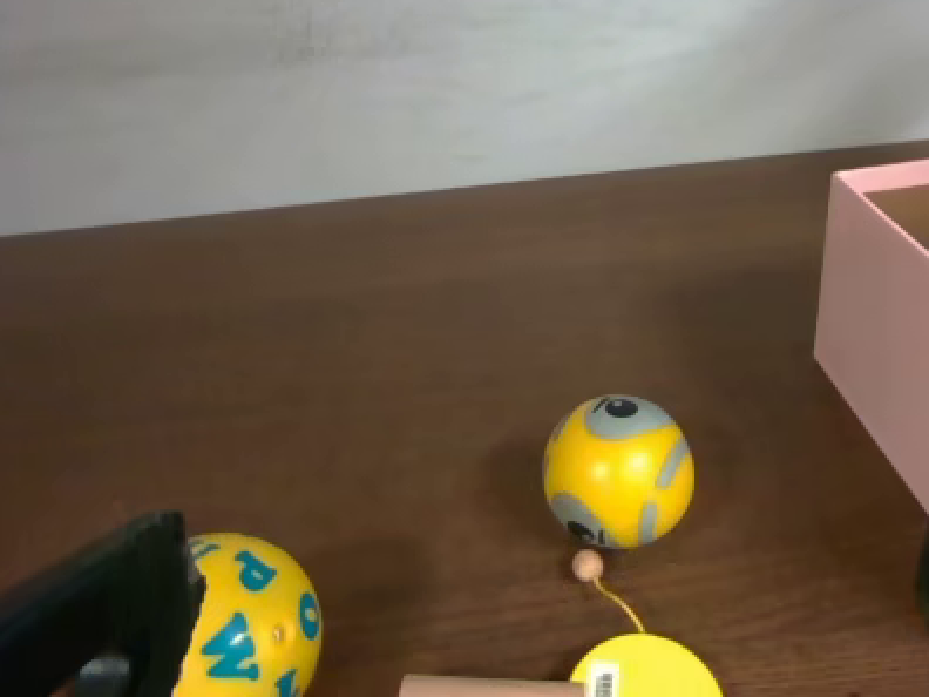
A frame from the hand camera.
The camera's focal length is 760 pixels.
The ball at column 618, row 461 is at a depth of 27.0 cm.
Relative to the jaws, the side-to-side position of the ball at column 618, row 461 is 1.9 cm right.
